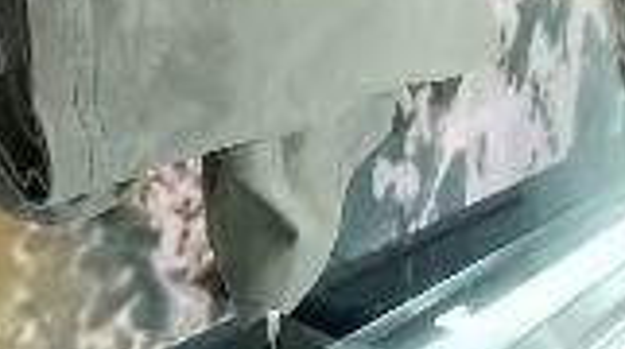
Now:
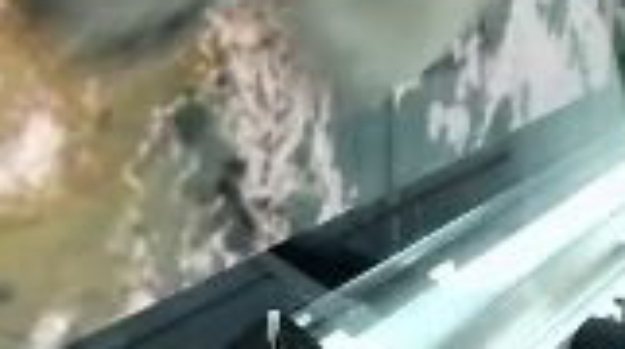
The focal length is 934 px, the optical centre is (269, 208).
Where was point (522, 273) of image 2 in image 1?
[536, 319]
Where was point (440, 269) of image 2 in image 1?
[455, 315]
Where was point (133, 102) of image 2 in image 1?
hidden
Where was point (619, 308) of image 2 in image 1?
out of view
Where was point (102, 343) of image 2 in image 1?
out of view
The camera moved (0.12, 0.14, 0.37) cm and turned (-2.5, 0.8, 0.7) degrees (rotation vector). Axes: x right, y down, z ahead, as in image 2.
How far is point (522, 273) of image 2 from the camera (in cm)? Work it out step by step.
Same point in image 1: (536, 319)
Lens distortion: small
With the camera's turn undone = (536, 319) rotated by (2.5, -0.8, -0.7) degrees = (522, 274)
Shift in y = 274 − 273 = 1 px, too small to triangulate
Estimated depth ≈ 69.6 cm
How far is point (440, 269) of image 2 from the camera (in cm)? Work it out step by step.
Same point in image 1: (455, 315)
Lens distortion: small
With the camera's turn undone = (455, 315) rotated by (2.5, -0.8, -0.7) degrees = (442, 271)
Shift in x = 442 − 440 = 2 px, too small to triangulate
Estimated depth ≈ 60.8 cm
